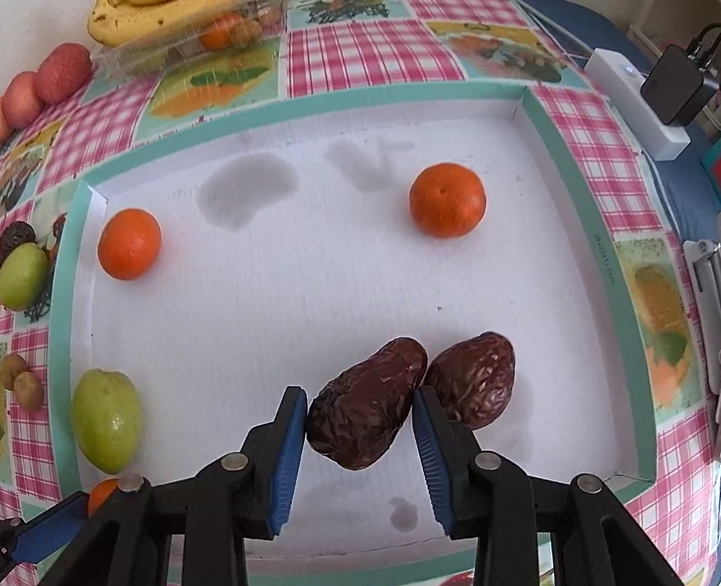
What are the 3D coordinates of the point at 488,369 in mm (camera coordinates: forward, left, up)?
(122, -48, -28)

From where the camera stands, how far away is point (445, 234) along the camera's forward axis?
0.155 metres

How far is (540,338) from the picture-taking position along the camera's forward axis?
152mm

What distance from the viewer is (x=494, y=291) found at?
0.160 meters

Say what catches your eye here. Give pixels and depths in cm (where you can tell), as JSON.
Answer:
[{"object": "clear plastic container", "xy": [222, 36]}, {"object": "tray", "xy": [563, 161], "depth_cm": 15.8}, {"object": "wrinkled dark brown fruit", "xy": [367, 409], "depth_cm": 10.7}]

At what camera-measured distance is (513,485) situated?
6.6cm

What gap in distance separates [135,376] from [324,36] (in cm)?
28.8

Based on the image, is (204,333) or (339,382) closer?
(339,382)

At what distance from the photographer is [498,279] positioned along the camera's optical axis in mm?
161

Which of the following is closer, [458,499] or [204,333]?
[458,499]

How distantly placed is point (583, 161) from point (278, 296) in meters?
0.210

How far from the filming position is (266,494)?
0.223 feet

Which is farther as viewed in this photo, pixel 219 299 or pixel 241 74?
pixel 241 74

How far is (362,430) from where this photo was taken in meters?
0.105

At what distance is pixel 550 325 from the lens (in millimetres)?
154

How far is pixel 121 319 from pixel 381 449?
0.156 meters

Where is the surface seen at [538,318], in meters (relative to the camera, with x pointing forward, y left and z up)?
(0.155, -0.087, -0.012)

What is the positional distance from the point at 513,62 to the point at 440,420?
0.267m
